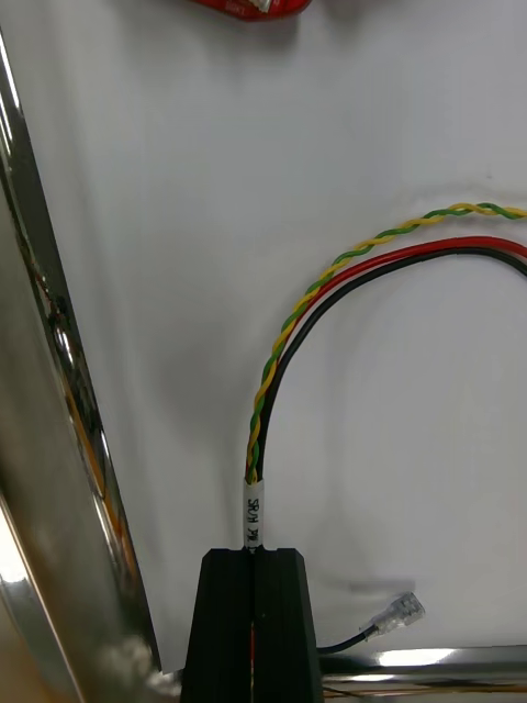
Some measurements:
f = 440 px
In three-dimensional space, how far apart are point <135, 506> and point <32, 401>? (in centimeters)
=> It's about 5.1 cm.
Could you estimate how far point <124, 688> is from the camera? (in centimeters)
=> 14.4 cm or so.
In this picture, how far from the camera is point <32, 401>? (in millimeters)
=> That's 100 mm.
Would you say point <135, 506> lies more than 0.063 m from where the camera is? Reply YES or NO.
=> YES.
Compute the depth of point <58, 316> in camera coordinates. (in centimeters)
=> The camera is 10.4 cm from point <58, 316>.
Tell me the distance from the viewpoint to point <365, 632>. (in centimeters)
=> I'd estimate 15.3 cm.
